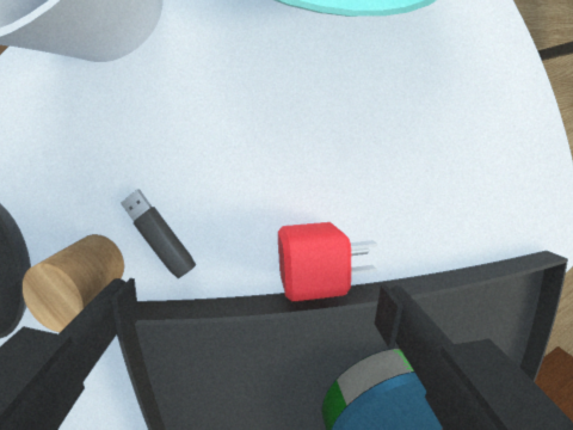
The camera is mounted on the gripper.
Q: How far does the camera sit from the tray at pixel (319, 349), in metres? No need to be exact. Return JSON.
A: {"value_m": 0.19}
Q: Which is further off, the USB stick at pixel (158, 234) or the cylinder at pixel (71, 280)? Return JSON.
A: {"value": "USB stick"}
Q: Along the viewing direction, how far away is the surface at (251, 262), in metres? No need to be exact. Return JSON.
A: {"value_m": 0.17}
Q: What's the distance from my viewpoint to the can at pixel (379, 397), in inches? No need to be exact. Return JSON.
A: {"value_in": 6}
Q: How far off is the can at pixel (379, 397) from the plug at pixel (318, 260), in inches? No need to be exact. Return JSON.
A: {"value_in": 4}
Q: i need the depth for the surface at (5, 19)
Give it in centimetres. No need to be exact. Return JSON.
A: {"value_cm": 9}
